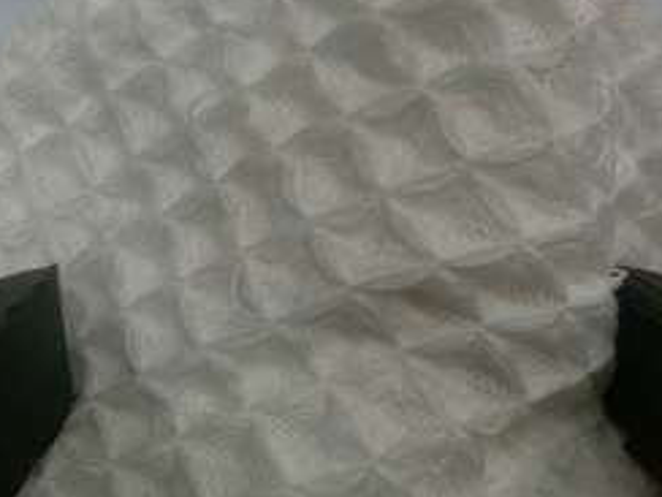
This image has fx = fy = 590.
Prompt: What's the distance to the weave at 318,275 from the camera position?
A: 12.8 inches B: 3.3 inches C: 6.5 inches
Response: B

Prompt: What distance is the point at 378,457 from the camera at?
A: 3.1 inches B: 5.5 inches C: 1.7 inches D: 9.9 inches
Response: A

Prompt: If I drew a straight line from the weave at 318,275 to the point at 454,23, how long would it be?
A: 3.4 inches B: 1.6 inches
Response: B

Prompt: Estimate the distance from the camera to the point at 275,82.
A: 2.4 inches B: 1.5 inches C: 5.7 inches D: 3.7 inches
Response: D

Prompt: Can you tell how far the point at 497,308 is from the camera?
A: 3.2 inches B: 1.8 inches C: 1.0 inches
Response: A

